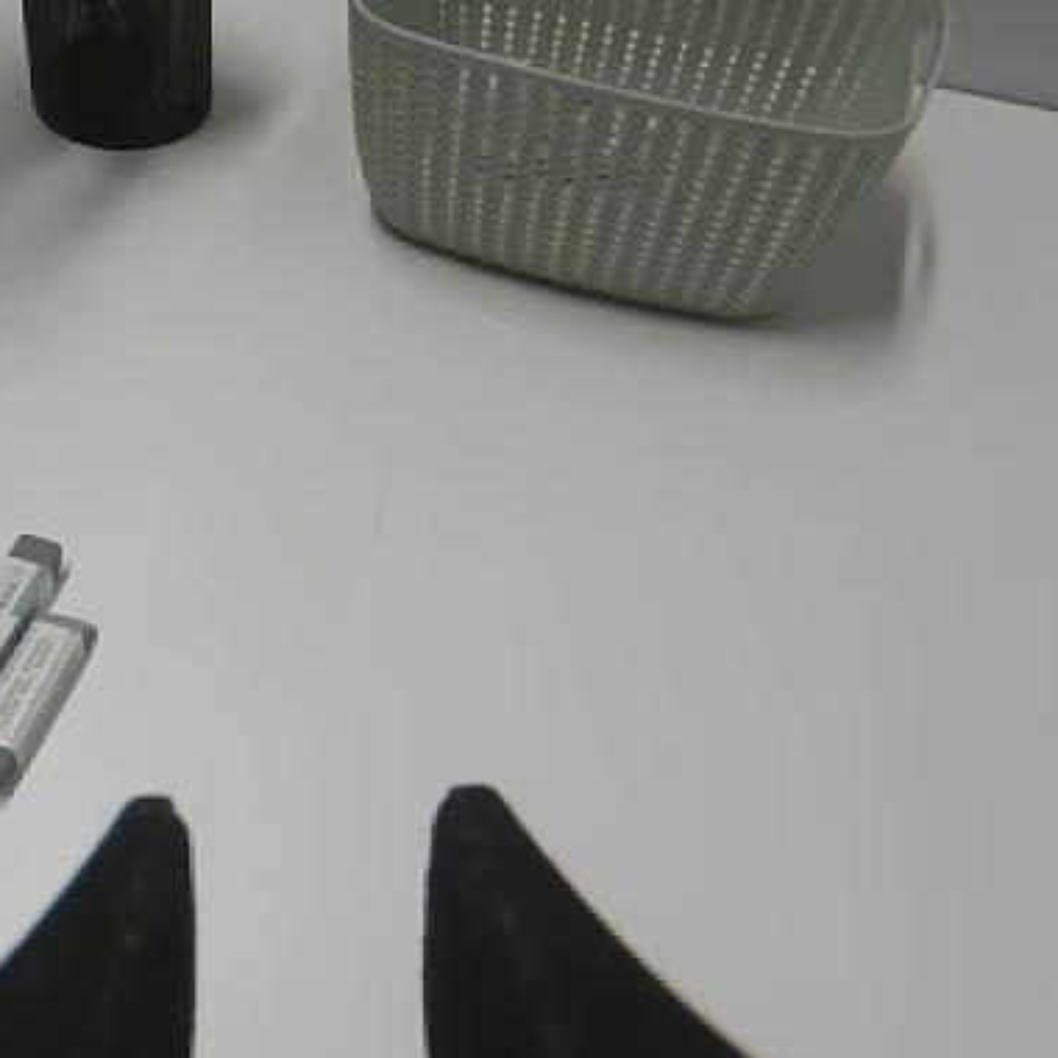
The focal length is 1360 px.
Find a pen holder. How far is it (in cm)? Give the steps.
Location: (118, 68)
Endpoints: (32, 75), (210, 75)
Size in pixels = 210 − 32 = 178 px
Physical size ≈ 6.9 cm
Depth = focal length × physical size ÷ size in pixels = 1360 × 6.9 ÷ 178 = 52.7 cm
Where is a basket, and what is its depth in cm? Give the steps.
Location: (644, 151)
Endpoints: (363, 158), (895, 158)
Size in pixels = 895 − 363 = 532 px
Physical size ≈ 17.7 cm
Depth = focal length × physical size ÷ size in pixels = 1360 × 17.7 ÷ 532 = 45.2 cm
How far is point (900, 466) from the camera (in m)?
0.451
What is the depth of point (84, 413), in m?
0.450
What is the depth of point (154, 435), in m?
0.445
